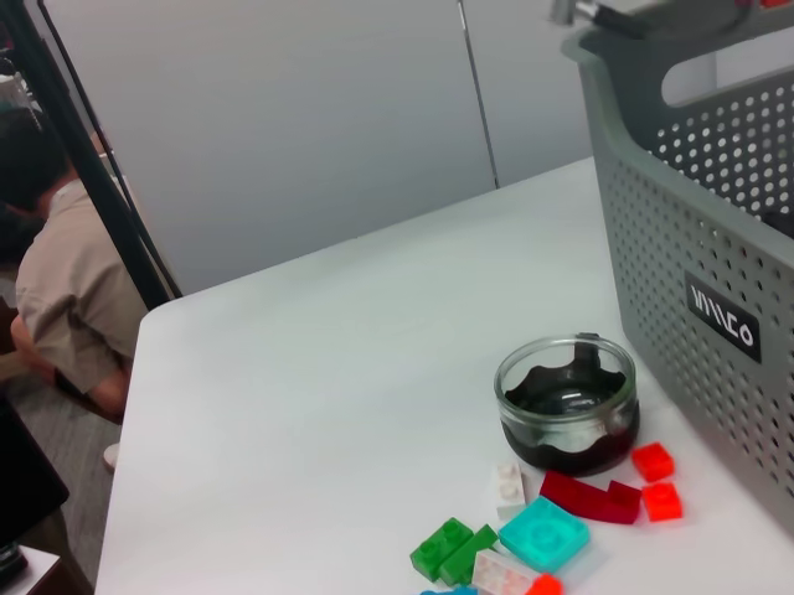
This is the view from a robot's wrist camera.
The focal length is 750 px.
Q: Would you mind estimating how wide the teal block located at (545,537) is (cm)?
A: About 3.3 cm across.
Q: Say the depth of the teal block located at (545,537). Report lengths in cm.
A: It's 36.7 cm away.
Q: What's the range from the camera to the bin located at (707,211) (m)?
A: Around 0.290 m.
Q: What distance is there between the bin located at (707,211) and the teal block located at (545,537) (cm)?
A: About 17.5 cm apart.
